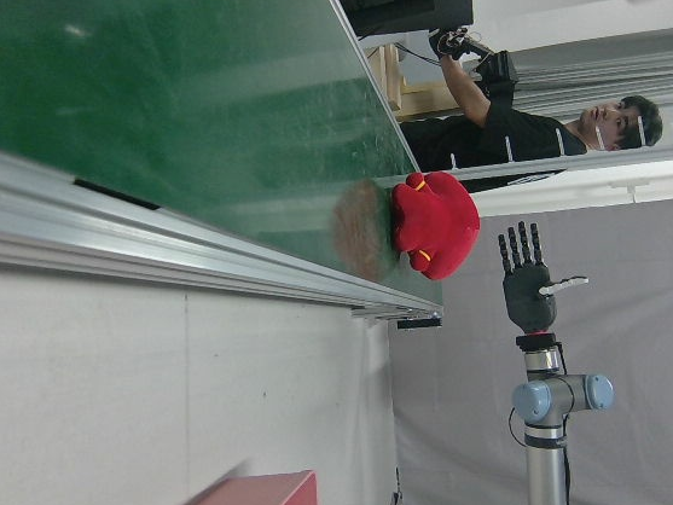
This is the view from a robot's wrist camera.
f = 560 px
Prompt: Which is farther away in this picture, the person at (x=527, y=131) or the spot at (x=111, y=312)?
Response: The person at (x=527, y=131)

